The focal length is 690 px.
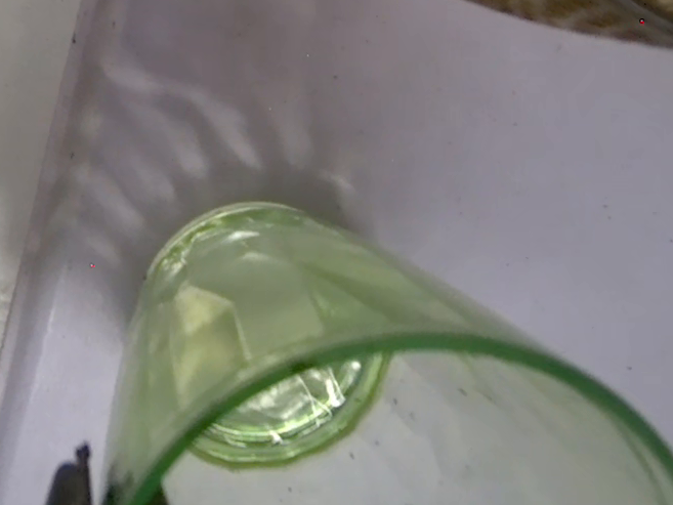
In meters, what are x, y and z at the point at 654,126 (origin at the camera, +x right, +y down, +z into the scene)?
(0.064, -0.027, 0.175)

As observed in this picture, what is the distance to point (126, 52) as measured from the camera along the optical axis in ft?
0.45

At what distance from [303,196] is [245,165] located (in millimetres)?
14

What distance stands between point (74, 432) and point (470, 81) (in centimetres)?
11.3

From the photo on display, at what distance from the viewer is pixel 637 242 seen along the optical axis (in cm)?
18.3

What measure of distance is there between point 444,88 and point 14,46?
0.09 metres

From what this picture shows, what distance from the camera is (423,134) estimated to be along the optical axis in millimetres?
161

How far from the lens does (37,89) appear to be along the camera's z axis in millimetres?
134

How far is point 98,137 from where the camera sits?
14.0 cm

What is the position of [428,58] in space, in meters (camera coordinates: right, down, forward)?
(0.019, -0.039, 0.156)

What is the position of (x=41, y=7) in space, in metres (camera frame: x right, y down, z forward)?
(-0.059, -0.046, 0.129)

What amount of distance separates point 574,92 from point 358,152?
0.05 m

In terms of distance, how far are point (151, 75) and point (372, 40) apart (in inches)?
1.85

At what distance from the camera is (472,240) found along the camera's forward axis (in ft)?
0.56

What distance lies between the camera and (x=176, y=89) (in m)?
0.14

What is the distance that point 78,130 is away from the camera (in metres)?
0.14

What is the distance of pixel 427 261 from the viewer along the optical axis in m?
0.17
